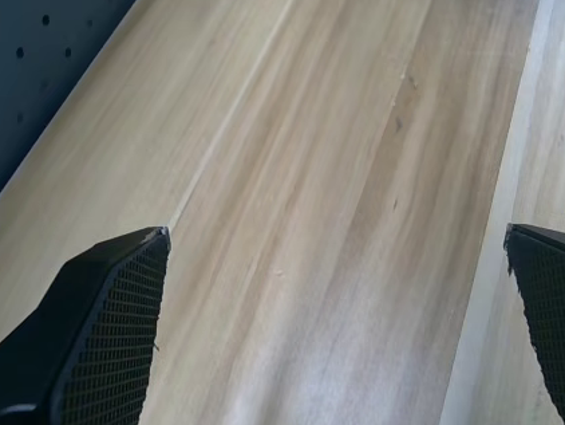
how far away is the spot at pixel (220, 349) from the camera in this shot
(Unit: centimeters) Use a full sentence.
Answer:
The range from the camera to the spot at pixel (220, 349) is 21.9 centimeters.
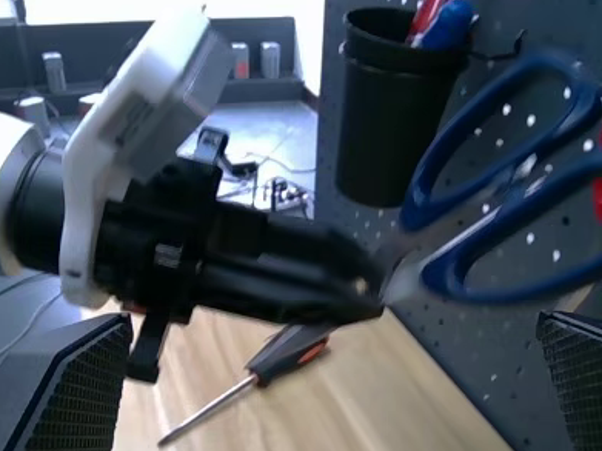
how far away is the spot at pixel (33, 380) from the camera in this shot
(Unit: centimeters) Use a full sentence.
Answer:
The range from the camera to the spot at pixel (33, 380) is 7.1 centimeters.
